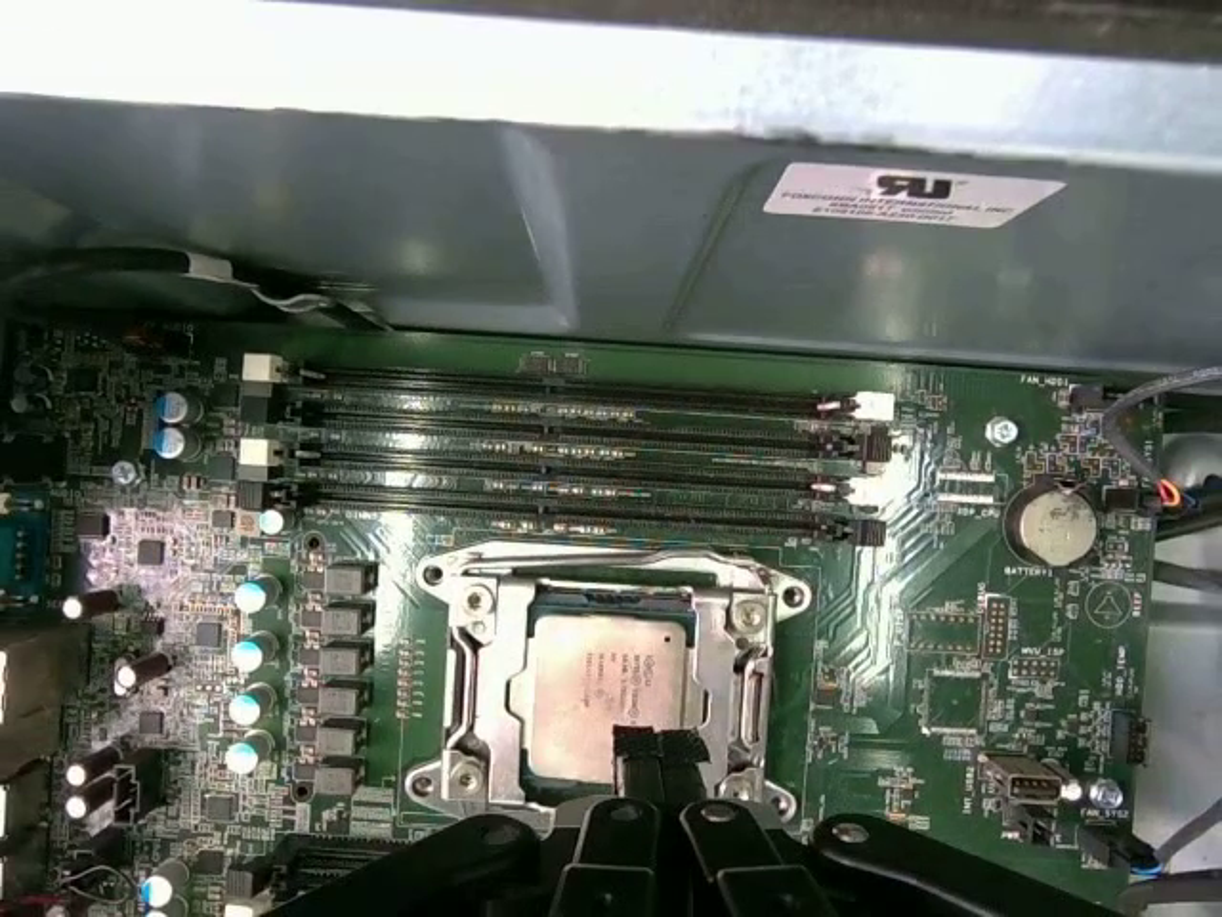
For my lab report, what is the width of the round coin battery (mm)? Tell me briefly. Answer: Probably around 23 mm.
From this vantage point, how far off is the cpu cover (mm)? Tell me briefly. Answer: Depth: 192 mm.
